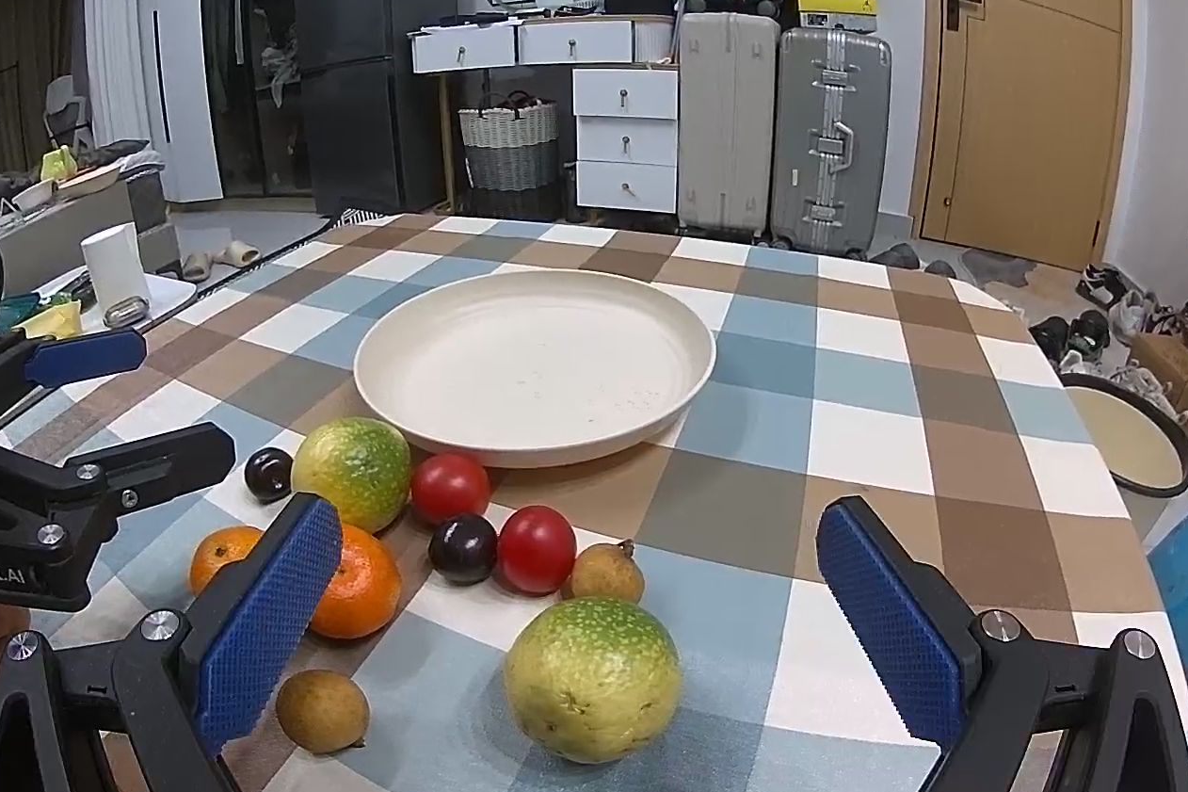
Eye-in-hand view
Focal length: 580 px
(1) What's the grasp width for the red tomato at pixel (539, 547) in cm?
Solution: 2.7 cm
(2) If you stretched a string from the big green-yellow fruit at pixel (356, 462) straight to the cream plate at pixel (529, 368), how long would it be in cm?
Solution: 14.5 cm
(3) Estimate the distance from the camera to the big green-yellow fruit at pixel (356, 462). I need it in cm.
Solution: 20.3 cm
